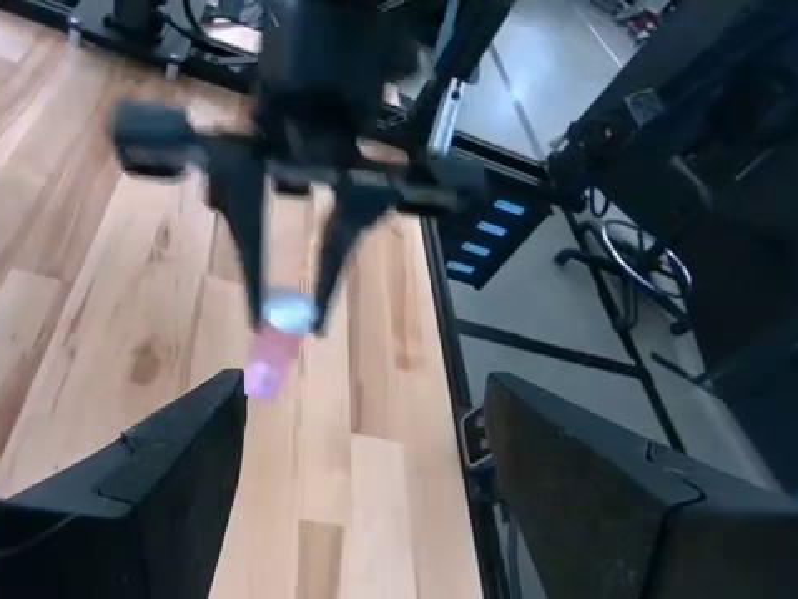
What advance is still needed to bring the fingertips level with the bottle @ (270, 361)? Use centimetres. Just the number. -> 17.4
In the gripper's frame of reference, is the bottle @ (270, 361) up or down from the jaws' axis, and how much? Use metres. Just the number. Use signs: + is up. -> -0.077
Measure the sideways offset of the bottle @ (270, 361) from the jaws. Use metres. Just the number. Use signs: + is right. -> -0.043
